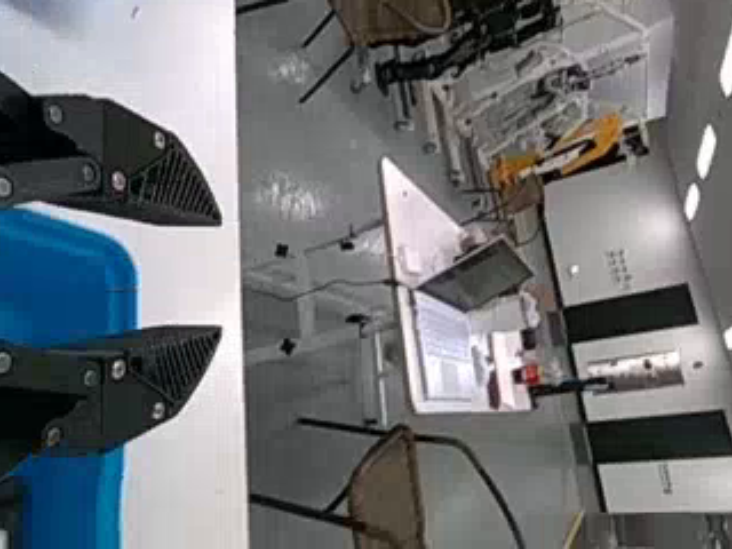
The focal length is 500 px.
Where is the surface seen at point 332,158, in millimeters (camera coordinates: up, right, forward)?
(592, -168, 2546)

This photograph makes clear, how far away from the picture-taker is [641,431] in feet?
24.179

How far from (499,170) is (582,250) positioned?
8.609 ft

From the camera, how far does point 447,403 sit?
3.758 ft

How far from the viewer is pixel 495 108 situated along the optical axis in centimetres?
510.0

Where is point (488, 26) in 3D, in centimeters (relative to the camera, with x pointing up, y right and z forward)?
(151.9, 74.9, 299.6)

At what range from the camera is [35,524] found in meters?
0.295

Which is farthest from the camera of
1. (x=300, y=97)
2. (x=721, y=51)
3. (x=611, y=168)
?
(x=611, y=168)

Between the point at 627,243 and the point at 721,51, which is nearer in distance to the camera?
the point at 721,51

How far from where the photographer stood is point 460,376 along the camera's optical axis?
126.8 centimetres

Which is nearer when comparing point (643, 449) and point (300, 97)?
point (300, 97)

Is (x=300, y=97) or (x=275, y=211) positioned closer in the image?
(x=275, y=211)

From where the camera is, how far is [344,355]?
2191 millimetres

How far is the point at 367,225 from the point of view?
50.47 inches

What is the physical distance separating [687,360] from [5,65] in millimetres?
8580

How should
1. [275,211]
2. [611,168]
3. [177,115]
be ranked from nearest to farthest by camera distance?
[177,115], [275,211], [611,168]

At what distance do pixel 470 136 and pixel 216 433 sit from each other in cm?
516.1

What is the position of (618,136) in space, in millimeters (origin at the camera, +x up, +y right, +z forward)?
(1600, 2919, 5630)

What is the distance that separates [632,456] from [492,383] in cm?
729.1

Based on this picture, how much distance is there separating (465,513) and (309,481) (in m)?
1.897

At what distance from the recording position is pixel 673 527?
22.875 ft

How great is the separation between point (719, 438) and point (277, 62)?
7.895m

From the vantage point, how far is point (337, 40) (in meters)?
2.921
